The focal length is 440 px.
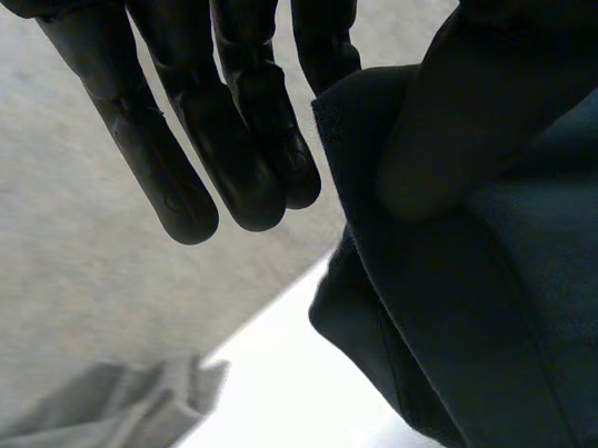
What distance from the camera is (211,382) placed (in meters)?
0.608

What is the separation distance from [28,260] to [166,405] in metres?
0.286

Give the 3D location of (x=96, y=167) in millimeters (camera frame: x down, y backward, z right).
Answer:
(-83, -642, -296)

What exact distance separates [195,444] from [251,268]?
302 mm

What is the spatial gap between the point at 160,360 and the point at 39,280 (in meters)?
0.212

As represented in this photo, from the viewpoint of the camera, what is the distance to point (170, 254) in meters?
0.685

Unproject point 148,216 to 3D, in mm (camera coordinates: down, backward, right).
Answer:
(-12, -670, -230)

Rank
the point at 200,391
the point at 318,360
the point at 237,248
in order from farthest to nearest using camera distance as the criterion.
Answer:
the point at 237,248, the point at 200,391, the point at 318,360

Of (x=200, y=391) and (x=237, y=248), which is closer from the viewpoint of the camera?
(x=200, y=391)

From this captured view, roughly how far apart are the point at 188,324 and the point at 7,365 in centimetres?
25.0

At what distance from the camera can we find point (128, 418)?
537 mm

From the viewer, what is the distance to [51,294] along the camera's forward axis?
0.626 meters

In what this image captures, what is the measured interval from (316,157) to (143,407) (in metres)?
0.474

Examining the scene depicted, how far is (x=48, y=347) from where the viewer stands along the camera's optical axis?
626mm

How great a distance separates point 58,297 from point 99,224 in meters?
0.119

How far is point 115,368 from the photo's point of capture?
65.0cm

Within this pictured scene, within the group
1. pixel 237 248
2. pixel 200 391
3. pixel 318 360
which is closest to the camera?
pixel 318 360

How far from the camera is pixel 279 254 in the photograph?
75.2 cm

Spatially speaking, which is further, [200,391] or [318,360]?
[200,391]

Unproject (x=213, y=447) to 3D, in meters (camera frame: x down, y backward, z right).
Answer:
(0.242, -0.465, -0.092)

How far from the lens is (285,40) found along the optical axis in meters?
0.742

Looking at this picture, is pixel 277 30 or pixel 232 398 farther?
pixel 277 30

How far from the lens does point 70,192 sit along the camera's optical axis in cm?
63.1
